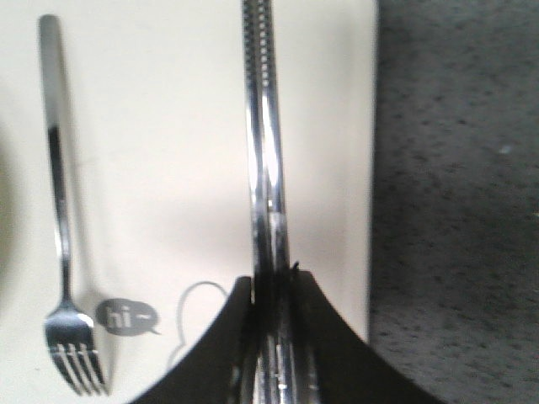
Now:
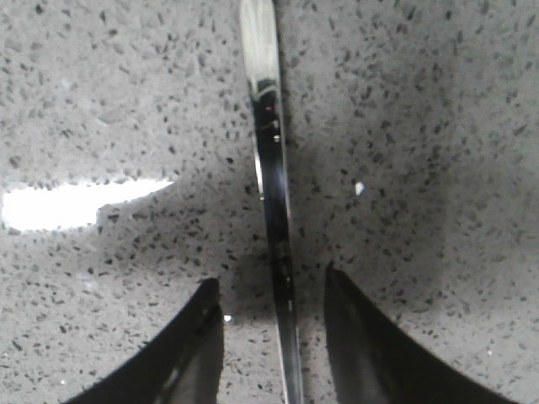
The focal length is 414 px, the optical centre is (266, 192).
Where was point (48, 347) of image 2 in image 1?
out of view
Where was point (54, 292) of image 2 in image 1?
out of view
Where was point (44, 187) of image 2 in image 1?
out of view
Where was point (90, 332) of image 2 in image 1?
out of view
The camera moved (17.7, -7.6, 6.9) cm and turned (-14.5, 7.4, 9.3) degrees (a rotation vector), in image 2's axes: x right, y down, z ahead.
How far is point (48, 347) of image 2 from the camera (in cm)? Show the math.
Same point in image 1: out of view, so can't triangulate
Estimated depth ≈ 13.1 cm
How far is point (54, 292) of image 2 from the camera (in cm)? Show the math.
Same point in image 1: out of view, so can't triangulate
Estimated depth ≈ 12.6 cm
